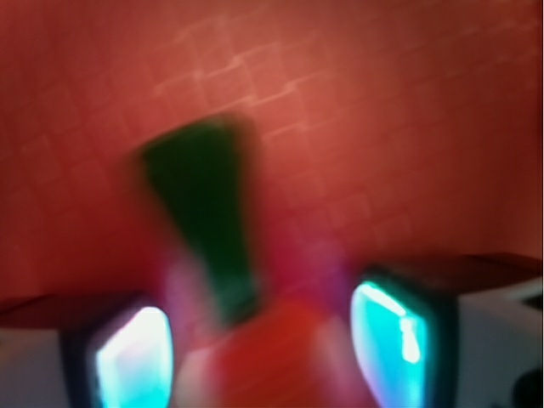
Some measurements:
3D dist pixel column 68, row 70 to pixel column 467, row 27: 4.4 in
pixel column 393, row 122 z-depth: 3.1 in
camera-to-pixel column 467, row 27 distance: 3.0 in
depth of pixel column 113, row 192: 2.8 in
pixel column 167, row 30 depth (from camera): 2.7 in
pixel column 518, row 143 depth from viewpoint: 3.2 in
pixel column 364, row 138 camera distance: 3.0 in
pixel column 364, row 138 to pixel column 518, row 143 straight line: 2.2 in
